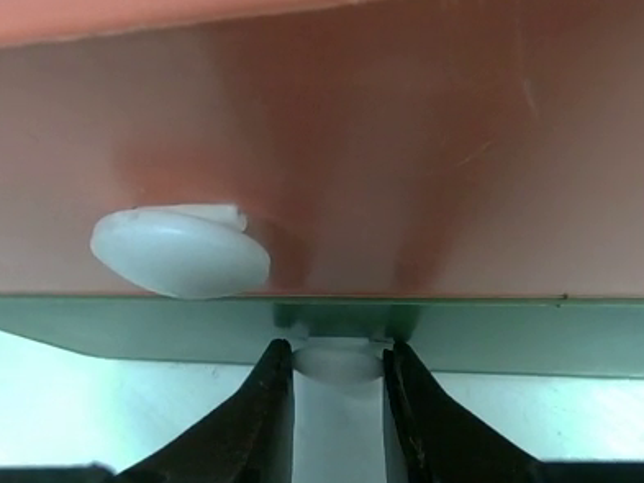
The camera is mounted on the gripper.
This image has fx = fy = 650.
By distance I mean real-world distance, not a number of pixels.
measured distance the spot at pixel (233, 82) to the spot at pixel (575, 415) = 0.142 m.
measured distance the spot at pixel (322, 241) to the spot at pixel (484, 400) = 0.104 m.
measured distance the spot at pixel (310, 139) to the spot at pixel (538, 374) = 0.124 m.
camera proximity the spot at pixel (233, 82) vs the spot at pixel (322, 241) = The spot at pixel (233, 82).
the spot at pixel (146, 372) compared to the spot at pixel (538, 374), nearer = The spot at pixel (538, 374).
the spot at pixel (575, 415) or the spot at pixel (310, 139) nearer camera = The spot at pixel (310, 139).
